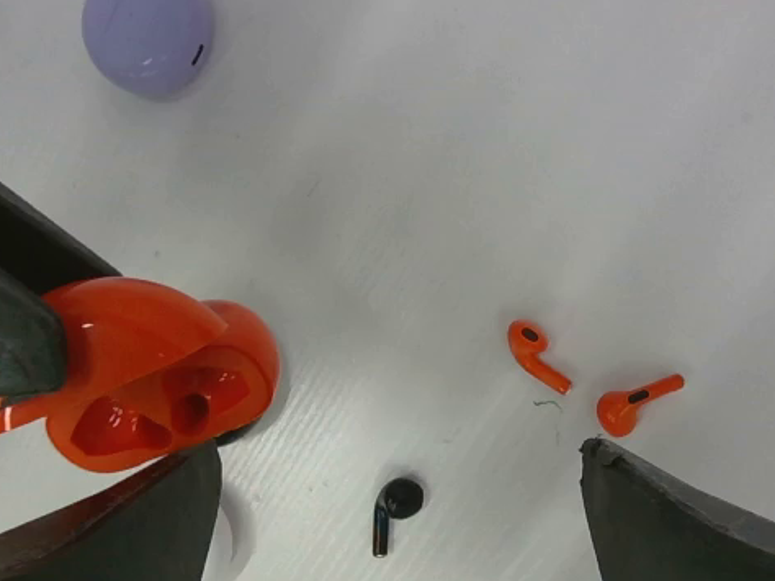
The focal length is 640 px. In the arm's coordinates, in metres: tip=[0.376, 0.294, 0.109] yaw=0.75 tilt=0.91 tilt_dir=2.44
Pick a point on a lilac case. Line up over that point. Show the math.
Lilac case: pixel (147, 33)
Going straight down, the gripper lands at: (439, 426)
Gap right in the picture: about -0.109 m
Gap up in the picture: about 0.150 m
Picture right, in the arm's axes = (cos(yaw), sin(yaw)) = (cos(0.75), sin(0.75)) = (0.732, 0.682)
Picture up, in the arm's axes = (-sin(yaw), cos(yaw)) = (-0.682, 0.732)
Move = gap right * picture right + gap up * picture up = -0.109 * (0.732, 0.682) + 0.150 * (-0.682, 0.732) = (-0.182, 0.035) m
Target = tip + move = (0.376, 0.294) + (-0.182, 0.035) = (0.194, 0.329) m
Length of the move = sqrt((-0.182)^2 + 0.035^2) = 0.185 m
Lined up to begin with (within 0.02 m)? 0.185 >= 0.02, so no
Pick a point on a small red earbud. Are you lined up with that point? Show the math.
Small red earbud: pixel (528, 341)
Going straight down, the gripper lands at: (439, 426)
Gap right in the picture: about 0.034 m
Gap up in the picture: about 0.032 m
Picture right, in the arm's axes = (cos(yaw), sin(yaw)) = (cos(0.75), sin(0.75)) = (0.732, 0.682)
Picture up, in the arm's axes = (-sin(yaw), cos(yaw)) = (-0.682, 0.732)
Move = gap right * picture right + gap up * picture up = 0.034 * (0.732, 0.682) + 0.032 * (-0.682, 0.732) = (0.003, 0.047) m
Target = tip + move = (0.376, 0.294) + (0.003, 0.047) = (0.379, 0.341) m
Length of the move = sqrt(0.003^2 + 0.047^2) = 0.047 m
Lined up (within 0.02 m)? 0.047 >= 0.02, so no
